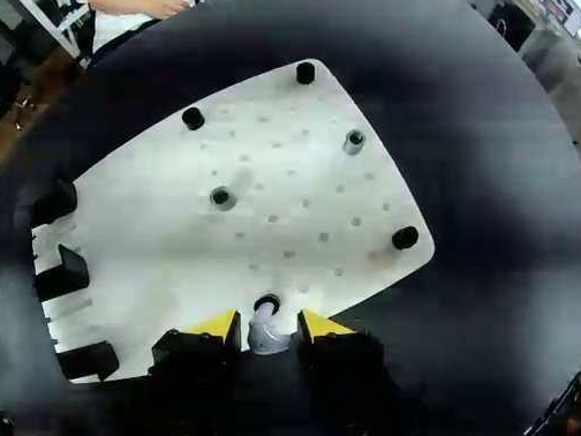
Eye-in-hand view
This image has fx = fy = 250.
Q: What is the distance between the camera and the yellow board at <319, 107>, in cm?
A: no yellow board in this image
